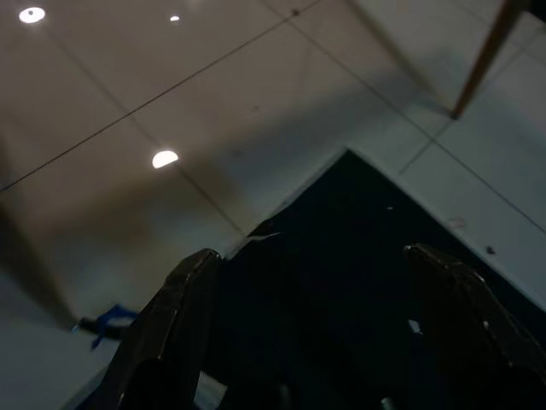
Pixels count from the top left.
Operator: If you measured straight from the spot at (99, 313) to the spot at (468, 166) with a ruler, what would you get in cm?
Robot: ~105.3 centimeters
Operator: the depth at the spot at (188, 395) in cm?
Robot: ~7.8 centimeters
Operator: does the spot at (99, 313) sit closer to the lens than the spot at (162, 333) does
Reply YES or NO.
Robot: NO
